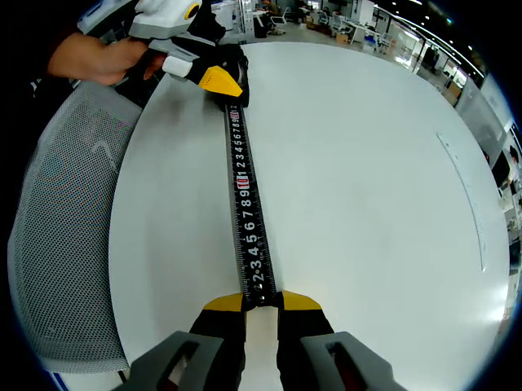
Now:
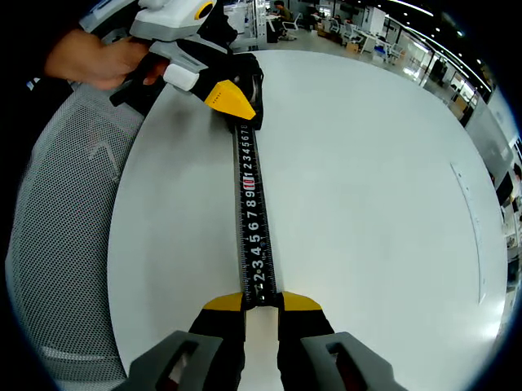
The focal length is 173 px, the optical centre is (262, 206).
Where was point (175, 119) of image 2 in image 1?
[171, 108]
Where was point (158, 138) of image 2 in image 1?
[156, 124]
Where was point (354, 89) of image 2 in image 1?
[337, 72]
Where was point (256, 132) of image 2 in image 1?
[244, 110]
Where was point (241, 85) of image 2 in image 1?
[228, 69]
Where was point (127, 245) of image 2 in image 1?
[126, 217]
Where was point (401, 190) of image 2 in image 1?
[385, 154]
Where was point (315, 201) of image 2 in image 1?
[299, 162]
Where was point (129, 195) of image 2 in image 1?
[129, 173]
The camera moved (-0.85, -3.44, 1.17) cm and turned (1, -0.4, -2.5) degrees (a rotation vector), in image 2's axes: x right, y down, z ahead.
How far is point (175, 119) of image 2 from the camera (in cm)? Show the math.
Same point in image 1: (171, 108)
Lens distortion: too large to triangulate
Estimated depth ≈ 21.4 cm
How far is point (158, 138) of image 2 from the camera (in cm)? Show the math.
Same point in image 1: (156, 124)
Lens distortion: too large to triangulate
Estimated depth ≈ 20.1 cm
